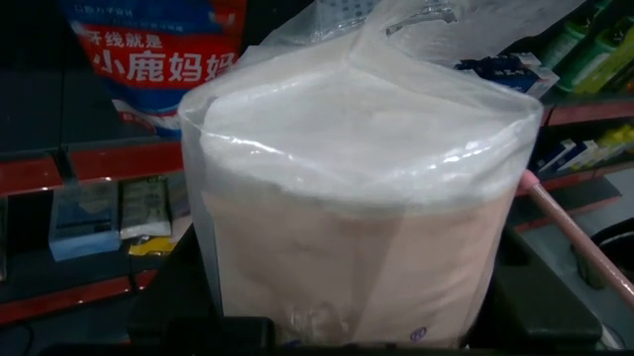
> By how much does the camera's distance to the surface at (136,234) exceed its distance to the surface at (16,162)?
(A) 197 mm
(B) 343 mm
(B) 343 mm
> Which has the larger depth value, the surface at (162,46) or the surface at (107,238)?
(A) the surface at (107,238)
(B) the surface at (162,46)
(A) the surface at (107,238)
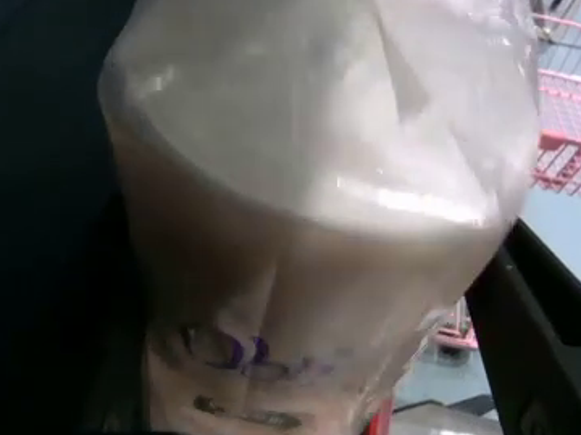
> Which has the larger depth value, the surface at (71,18) or the surface at (455,379)?
(A) the surface at (71,18)
(B) the surface at (455,379)
(B) the surface at (455,379)
